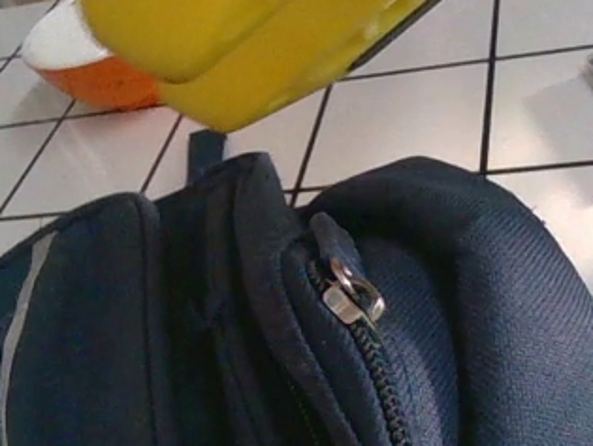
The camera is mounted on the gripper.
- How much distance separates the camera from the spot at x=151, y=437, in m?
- about 0.166 meters
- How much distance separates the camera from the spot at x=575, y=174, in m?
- about 0.344 meters
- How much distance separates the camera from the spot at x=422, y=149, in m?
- about 0.395 meters
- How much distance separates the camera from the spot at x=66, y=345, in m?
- about 0.205 meters
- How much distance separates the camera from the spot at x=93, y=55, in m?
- about 0.537 meters
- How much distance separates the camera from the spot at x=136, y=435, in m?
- about 0.169 meters
